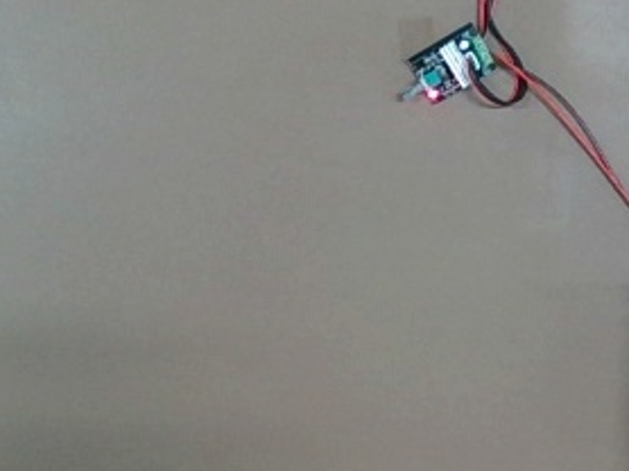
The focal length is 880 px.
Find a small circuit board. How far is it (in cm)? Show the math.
Position in the image: (446, 66)
Endpoints: (401, 94), (485, 45)
Apparent span = sqrt((485 - 401)^2 + (94 - 45)^2) = 97 px
Physical span ≈ 6.4 cm
Depth = focal length * physical span / apparent span = 880 * 6.4 / 97 = 58.1 cm
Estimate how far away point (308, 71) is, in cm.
58.7
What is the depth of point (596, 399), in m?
0.620
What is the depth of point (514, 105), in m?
0.595
